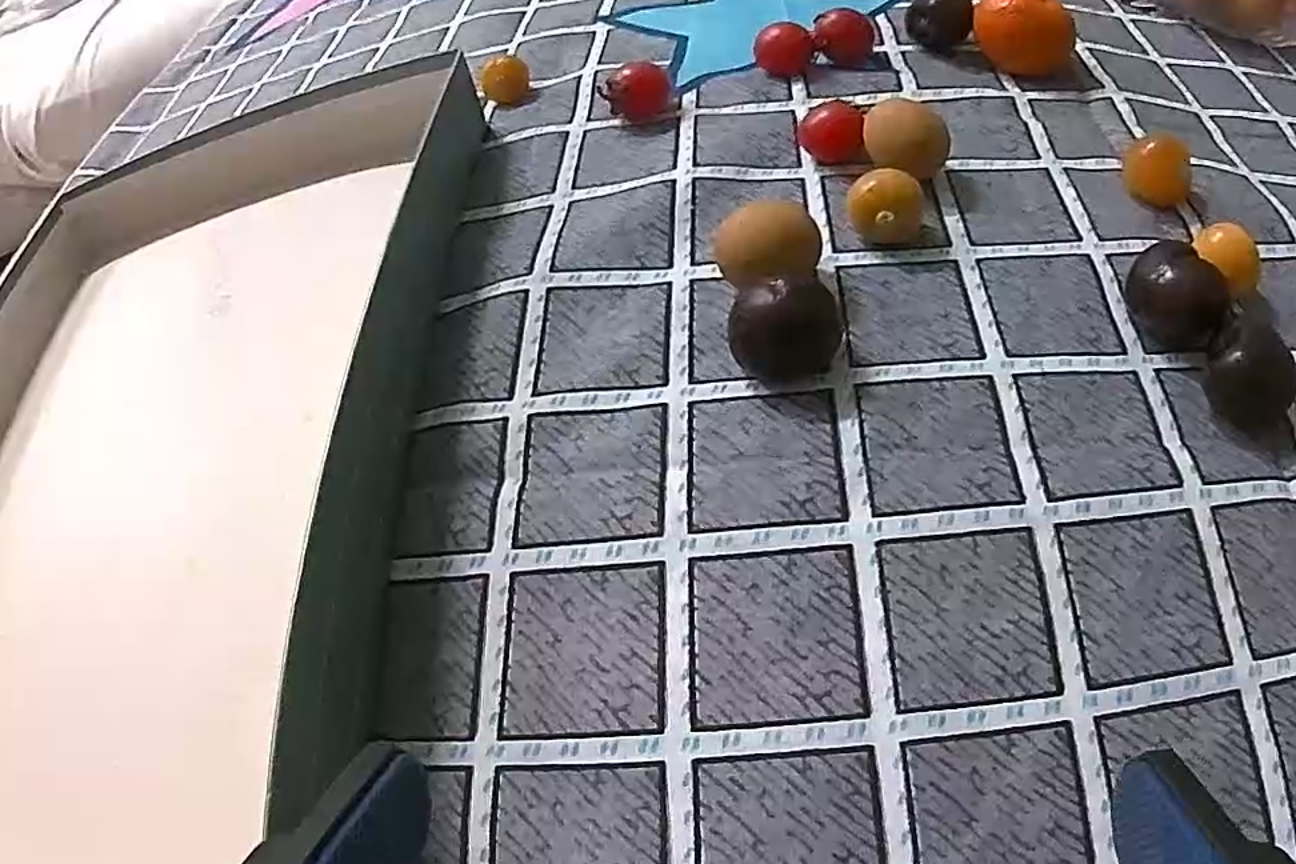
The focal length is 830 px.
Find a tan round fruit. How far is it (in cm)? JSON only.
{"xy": [768, 239], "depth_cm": 19.3}
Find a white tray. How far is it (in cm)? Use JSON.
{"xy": [108, 648], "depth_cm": 16.3}
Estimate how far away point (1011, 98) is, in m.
0.256
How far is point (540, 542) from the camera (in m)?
0.175
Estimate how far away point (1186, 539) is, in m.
0.165
